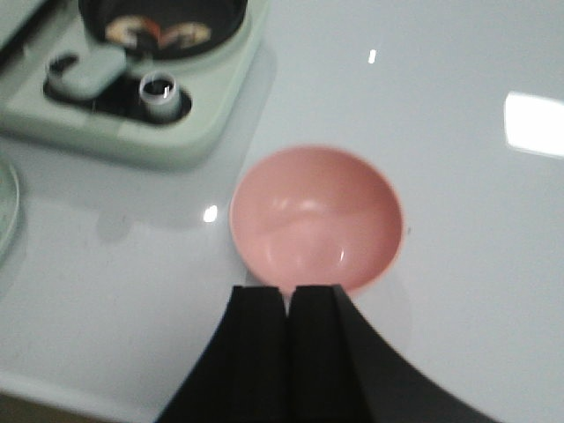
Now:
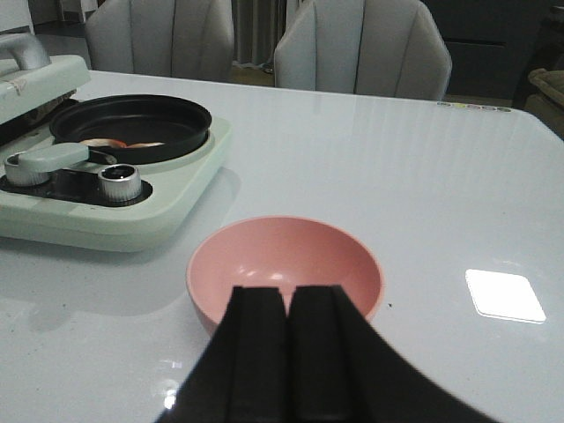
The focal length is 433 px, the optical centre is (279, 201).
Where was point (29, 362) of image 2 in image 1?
[103, 272]
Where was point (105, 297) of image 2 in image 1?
[156, 211]
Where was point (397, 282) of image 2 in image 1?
[419, 203]
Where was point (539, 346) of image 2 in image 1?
[536, 275]
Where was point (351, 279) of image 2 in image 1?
[375, 214]
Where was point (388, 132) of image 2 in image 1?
out of view
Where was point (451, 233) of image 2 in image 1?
[483, 145]
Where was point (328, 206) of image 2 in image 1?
[362, 108]
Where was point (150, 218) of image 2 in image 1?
[190, 146]
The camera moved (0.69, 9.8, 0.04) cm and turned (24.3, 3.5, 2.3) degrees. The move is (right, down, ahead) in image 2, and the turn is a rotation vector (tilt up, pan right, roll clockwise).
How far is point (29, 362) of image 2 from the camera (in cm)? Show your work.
Match in image 1: (103, 272)
Lens distortion: small
Corrected for the turn = (103, 272) rotated by (-24.3, -3.5, -2.3) degrees = (41, 505)
Disparity in y = 505 - 362 = 143 px
Pixels from centre = 505 - 201 = 304 px
Depth = (focal length * move down - pixels from centre * move ahead) / disparity = (433 * 9.8 - 304 * 0.04) / 143 = (4243.4 - 12.16) / 143 = 4231.24 / 143 = 29.6 cm
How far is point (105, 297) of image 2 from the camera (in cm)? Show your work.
Match in image 1: (156, 211)
Lens distortion: small
Corrected for the turn = (156, 211) rotated by (-24.3, -3.5, -2.3) degrees = (115, 418)
Disparity in y = 418 - 297 = 121 px
Pixels from centre = 418 - 201 = 217 px
Depth = (focal length * move down - pixels from centre * move ahead) / disparity = (433 * 9.8 - 217 * 0.04) / 121 = (4243.4 - 8.68) / 121 = 4234.72 / 121 = 35.0 cm
